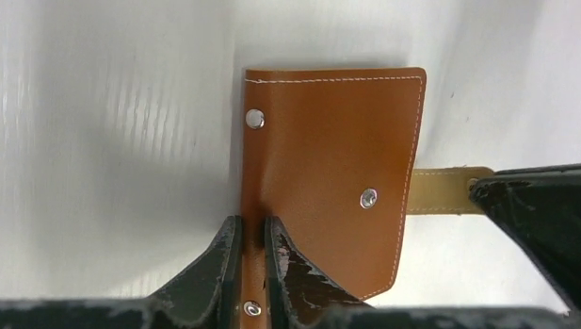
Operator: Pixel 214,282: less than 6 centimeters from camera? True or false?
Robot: false
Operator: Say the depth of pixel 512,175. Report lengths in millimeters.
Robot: I'd estimate 166 millimeters.
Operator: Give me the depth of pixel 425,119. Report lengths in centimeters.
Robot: Estimated at 20.0 centimeters.
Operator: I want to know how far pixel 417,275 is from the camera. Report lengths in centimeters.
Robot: Its depth is about 23.1 centimeters.
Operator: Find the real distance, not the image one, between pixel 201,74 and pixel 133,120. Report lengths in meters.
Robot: It comes to 0.026 meters.
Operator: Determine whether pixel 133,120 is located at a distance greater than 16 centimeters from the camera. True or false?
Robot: false
